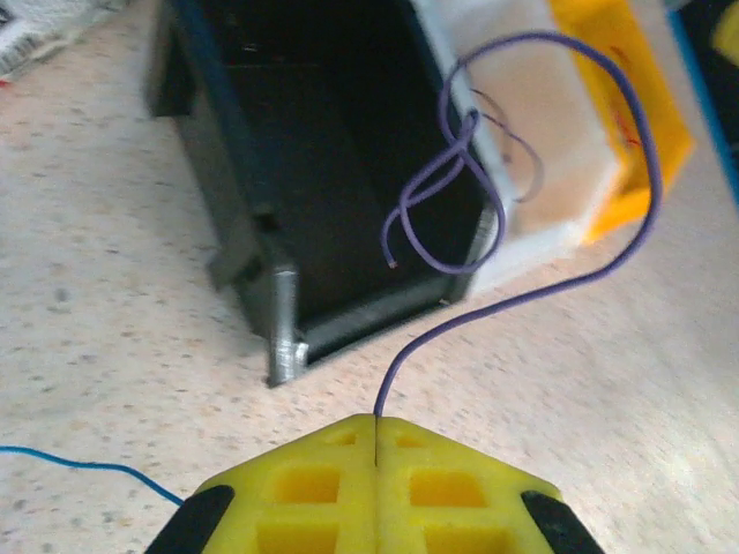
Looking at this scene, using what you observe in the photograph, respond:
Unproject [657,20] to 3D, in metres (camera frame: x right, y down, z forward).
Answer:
(0.384, -0.341, 0.592)

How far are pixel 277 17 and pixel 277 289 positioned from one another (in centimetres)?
15.8

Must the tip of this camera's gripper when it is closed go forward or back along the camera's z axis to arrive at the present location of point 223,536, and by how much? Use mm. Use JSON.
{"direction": "back", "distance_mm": 39}

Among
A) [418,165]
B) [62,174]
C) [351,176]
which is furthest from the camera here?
[351,176]

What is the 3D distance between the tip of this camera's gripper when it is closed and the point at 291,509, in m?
0.036

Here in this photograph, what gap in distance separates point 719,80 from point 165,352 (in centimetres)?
78.3

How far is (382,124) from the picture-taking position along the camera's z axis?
0.818 feet

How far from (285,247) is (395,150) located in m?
0.120

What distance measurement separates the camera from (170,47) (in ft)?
0.581

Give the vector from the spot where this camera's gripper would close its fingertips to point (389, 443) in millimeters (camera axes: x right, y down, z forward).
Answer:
(2, -6, -16)

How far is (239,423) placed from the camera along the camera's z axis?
0.670 ft

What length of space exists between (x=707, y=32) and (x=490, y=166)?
661mm

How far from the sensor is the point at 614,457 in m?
0.325

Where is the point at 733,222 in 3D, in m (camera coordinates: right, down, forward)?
(0.448, -0.067, 0.547)

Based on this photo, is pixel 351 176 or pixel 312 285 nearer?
pixel 312 285

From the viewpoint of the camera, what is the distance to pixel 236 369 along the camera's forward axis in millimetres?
209

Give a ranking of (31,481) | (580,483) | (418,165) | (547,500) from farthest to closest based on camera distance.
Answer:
1. (580,483)
2. (418,165)
3. (31,481)
4. (547,500)

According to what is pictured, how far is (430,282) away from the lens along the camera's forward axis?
0.734 feet

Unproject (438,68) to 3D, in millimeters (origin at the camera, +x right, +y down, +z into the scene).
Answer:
(33, -101, 217)

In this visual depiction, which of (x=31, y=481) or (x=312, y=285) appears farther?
(x=312, y=285)

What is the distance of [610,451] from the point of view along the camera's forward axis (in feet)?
1.067

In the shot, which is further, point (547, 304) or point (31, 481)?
point (547, 304)

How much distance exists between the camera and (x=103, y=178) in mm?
202

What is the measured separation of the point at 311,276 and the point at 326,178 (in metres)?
0.060

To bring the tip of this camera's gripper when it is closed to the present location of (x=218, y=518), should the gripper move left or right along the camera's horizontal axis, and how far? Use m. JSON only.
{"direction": "left", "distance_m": 0.021}

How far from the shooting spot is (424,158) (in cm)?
23.3

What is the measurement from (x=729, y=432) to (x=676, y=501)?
119 millimetres
